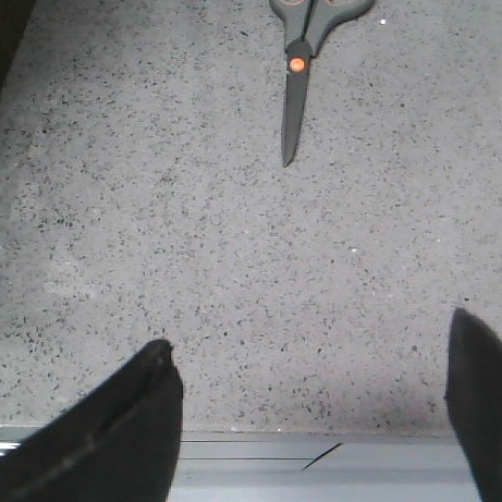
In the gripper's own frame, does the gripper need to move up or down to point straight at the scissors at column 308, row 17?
Up.
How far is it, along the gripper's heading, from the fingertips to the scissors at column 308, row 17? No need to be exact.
33 centimeters forward.
